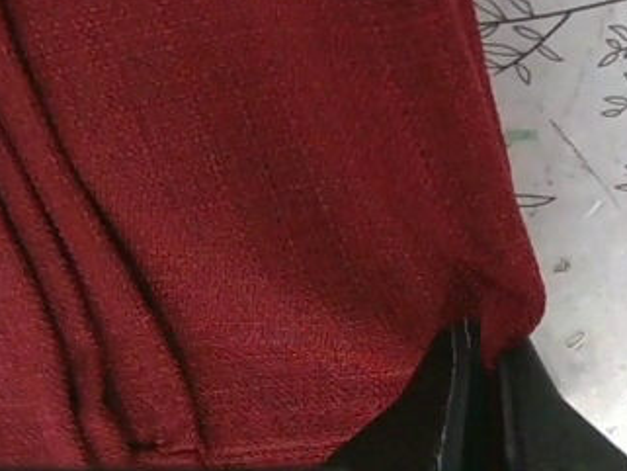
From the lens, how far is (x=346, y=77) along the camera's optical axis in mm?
130

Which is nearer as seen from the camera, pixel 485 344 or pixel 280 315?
pixel 485 344

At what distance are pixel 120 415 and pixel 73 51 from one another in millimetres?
70

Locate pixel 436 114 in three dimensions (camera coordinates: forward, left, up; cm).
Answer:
(12.7, -1.9, 1.8)

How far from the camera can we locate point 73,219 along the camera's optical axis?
0.16 metres

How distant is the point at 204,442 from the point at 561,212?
0.08 m

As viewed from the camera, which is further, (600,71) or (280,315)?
(280,315)

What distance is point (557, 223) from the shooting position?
135 millimetres

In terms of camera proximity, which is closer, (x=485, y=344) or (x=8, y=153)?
(x=485, y=344)

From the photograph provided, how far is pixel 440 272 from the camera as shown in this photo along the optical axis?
139mm

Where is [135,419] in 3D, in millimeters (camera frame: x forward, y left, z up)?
(171, 32, -35)

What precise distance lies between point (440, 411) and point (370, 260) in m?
0.05

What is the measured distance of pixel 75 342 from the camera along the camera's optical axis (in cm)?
16.6

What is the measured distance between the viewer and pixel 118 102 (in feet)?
0.47

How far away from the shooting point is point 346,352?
153 mm

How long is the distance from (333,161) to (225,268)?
0.03 metres

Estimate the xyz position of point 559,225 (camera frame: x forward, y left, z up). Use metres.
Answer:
(0.135, -0.041, 0.002)

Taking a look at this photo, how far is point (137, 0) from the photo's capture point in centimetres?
13.7

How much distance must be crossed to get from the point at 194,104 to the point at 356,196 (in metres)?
0.03

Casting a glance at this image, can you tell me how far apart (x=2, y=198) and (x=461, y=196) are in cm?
8.0

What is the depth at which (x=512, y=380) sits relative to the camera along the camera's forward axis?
0.360ft
